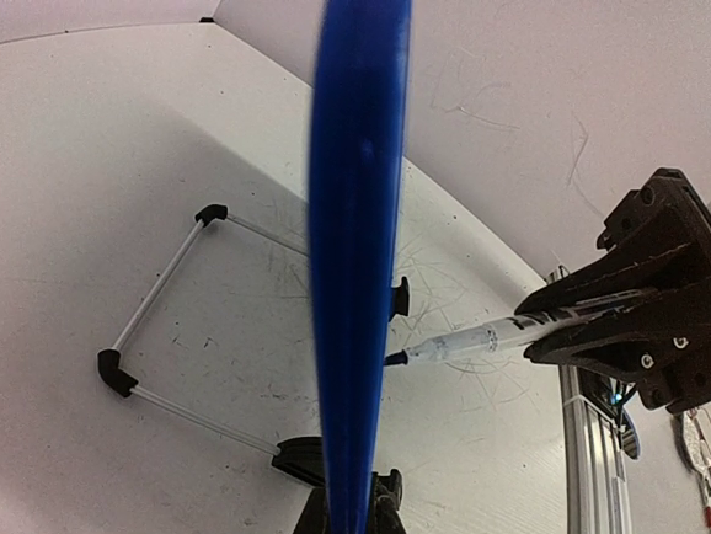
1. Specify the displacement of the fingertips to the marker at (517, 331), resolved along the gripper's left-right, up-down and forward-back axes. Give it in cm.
5.0 centimetres right, 2.3 centimetres up and 4.2 centimetres forward, relative to the hand.
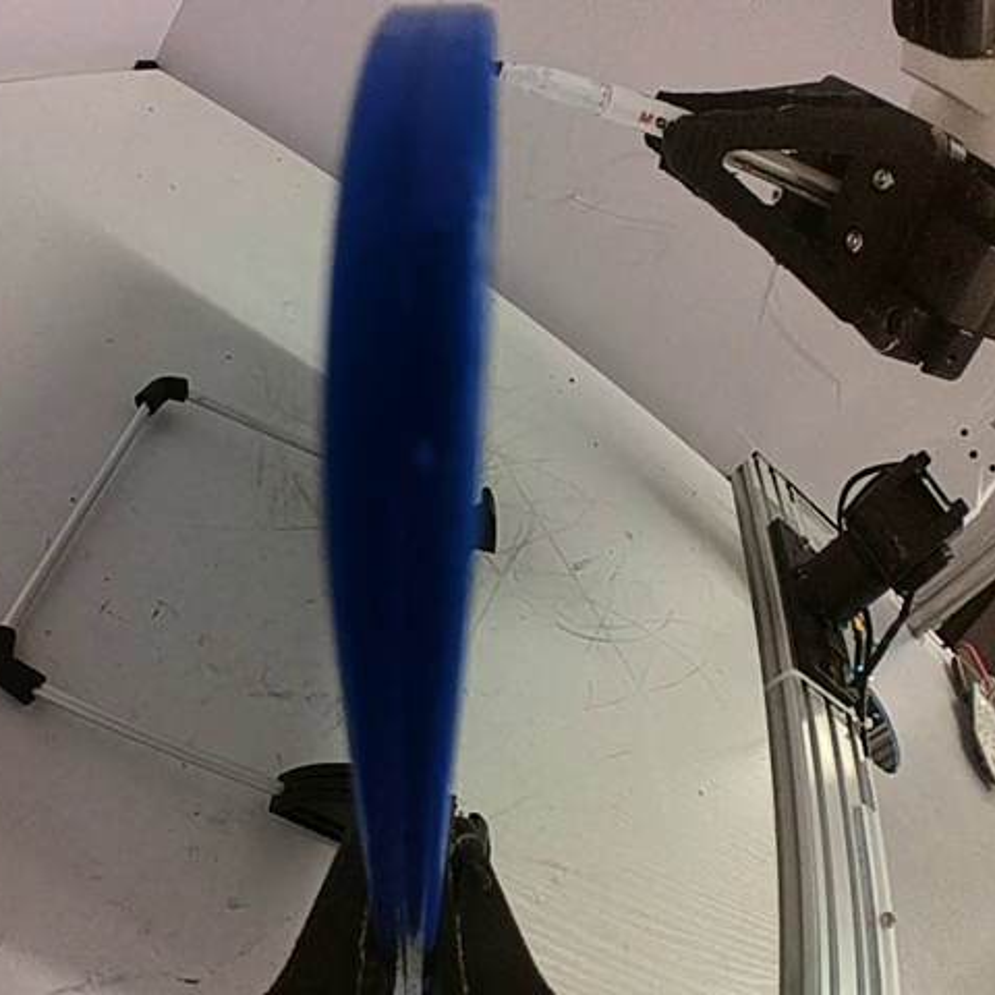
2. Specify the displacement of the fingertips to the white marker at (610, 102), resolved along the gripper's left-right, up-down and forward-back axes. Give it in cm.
4.8 centimetres right, 10.7 centimetres up and 11.9 centimetres forward, relative to the hand.
